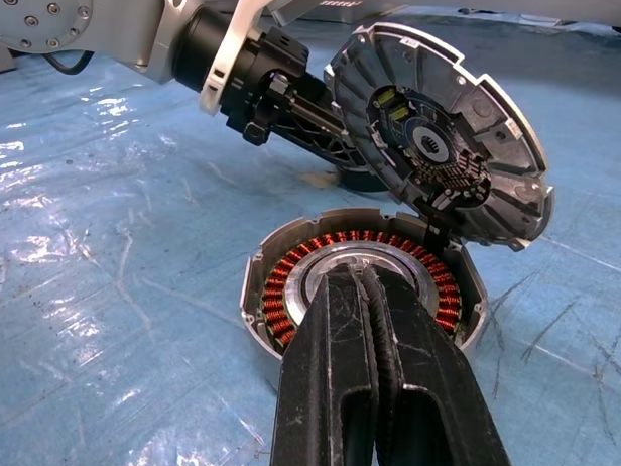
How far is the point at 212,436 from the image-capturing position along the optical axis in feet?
0.473

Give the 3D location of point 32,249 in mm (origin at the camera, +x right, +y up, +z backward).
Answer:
(-169, -10, -240)

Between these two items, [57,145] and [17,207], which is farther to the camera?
[57,145]

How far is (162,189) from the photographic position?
0.288m

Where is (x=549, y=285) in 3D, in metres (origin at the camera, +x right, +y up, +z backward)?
(0.115, -0.026, -0.190)

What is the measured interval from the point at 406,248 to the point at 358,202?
0.086 m

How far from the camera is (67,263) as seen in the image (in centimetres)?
22.7

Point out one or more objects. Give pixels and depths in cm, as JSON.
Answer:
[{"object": "lid", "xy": [441, 135], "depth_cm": 13.2}]

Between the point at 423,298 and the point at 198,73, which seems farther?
the point at 198,73

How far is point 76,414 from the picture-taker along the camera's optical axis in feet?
0.507

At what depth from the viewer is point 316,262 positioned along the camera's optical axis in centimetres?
17.1

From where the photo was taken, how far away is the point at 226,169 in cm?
30.6

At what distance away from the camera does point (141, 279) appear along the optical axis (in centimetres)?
21.2

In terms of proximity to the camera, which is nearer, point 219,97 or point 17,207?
point 219,97

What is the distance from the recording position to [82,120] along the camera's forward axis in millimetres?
421

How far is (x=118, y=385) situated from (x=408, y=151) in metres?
0.152

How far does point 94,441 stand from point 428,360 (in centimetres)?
14.0

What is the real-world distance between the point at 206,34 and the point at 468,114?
0.169 meters
